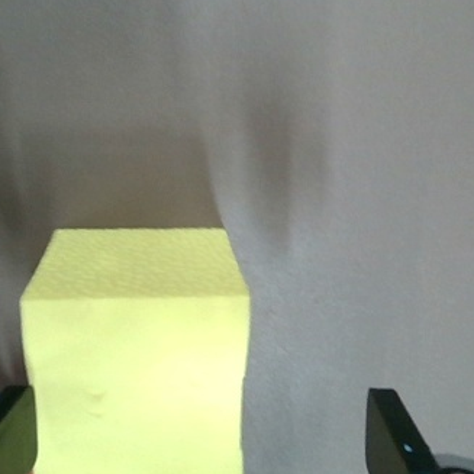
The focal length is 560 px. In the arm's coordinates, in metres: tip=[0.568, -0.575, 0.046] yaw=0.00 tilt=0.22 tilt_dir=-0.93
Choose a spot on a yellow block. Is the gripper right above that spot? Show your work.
Yellow block: pixel (135, 358)
Spot straight below the gripper: (201, 419)
Gap right in the image ≈ -0.017 m
Gap up in the image ≈ 0.027 m
Image right, in the arm's axes = (cos(yaw), sin(yaw)) = (cos(0.00), sin(0.00)) = (1.000, 0.000)
Image up, in the arm's axes = (-sin(yaw), cos(yaw)) = (0.000, 1.000)
Move = gap right × image right + gap up × image up = -0.017 × (1.000, 0.000) + 0.027 × (0.000, 1.000) = (-0.017, 0.027) m
Goal = tip + move = (0.568, -0.575) + (-0.017, 0.027) = (0.551, -0.548) m
Distance to move = √((-0.017)² + 0.027²) = 0.032 m
Lined up (within 0.02 m)? 0.032 ≥ 0.02, so no
